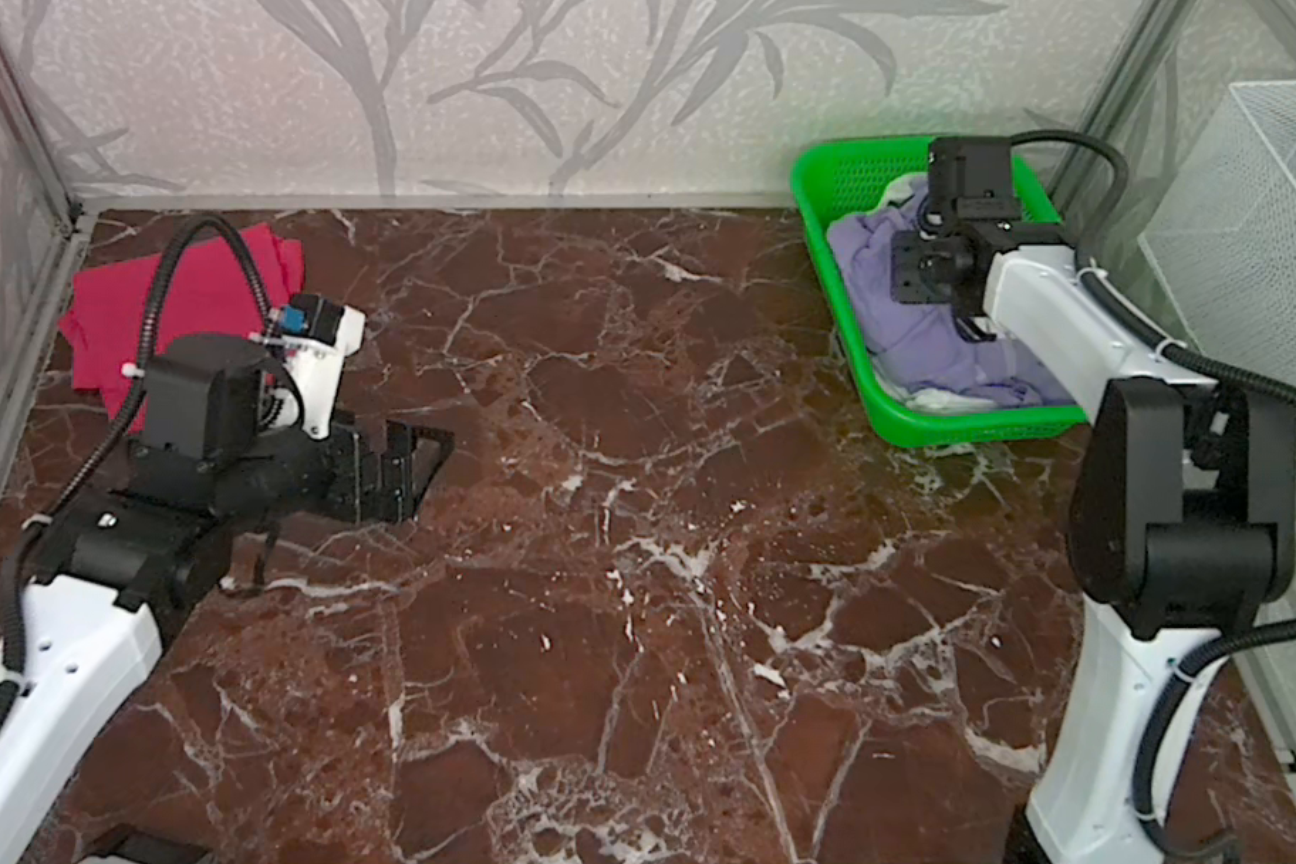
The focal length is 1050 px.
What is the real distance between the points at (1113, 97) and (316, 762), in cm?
104.7
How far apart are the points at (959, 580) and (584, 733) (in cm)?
36.8
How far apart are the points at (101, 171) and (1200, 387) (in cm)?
112.1
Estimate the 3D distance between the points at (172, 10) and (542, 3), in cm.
38.2
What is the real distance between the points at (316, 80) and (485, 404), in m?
0.405
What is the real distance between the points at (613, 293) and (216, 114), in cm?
49.4
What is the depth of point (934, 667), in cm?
89.2
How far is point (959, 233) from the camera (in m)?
0.781
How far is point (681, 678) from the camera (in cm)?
88.1
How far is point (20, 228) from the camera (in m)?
1.209
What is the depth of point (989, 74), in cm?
116.7
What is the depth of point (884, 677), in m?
0.887
